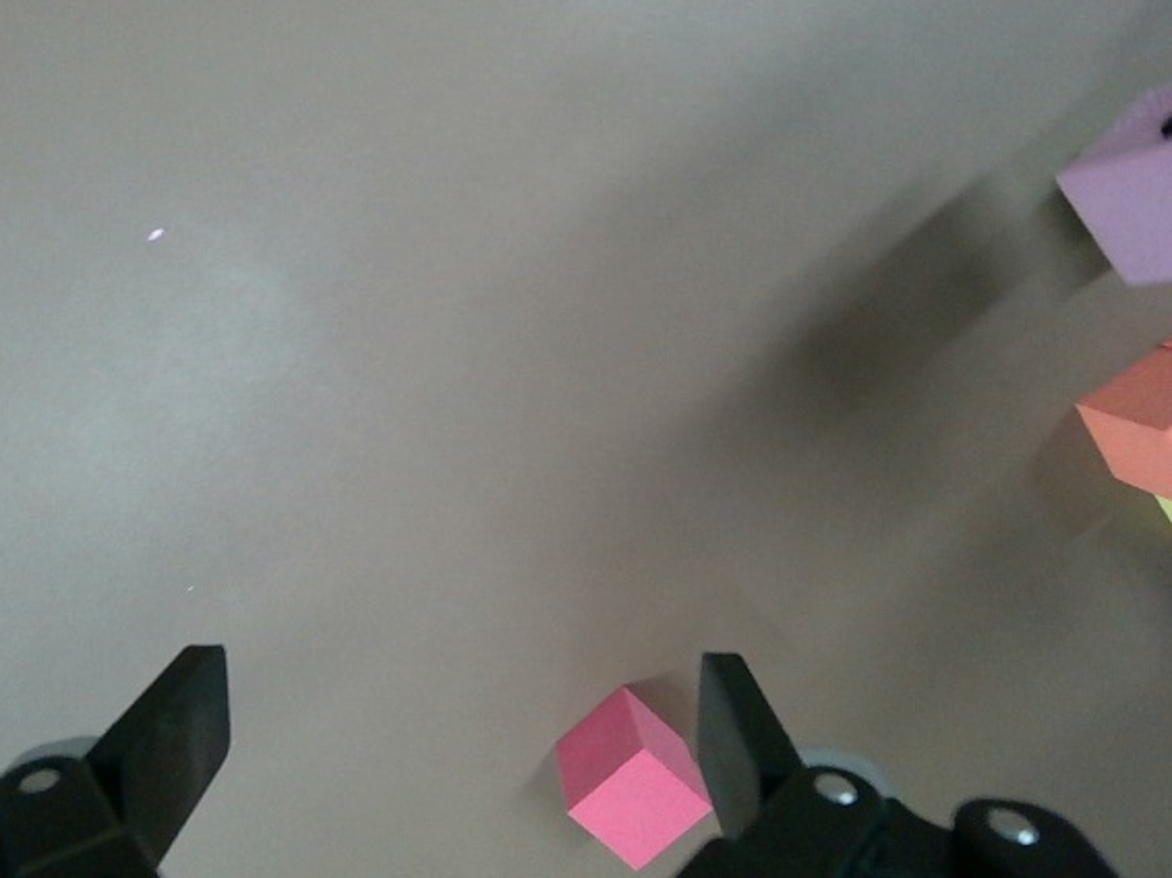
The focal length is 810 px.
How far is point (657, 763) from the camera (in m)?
0.447
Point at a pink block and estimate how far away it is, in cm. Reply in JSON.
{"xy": [630, 779], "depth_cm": 44.7}
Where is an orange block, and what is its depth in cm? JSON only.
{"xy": [1127, 413], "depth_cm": 45.0}
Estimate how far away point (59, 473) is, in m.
0.447
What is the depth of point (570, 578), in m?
0.483
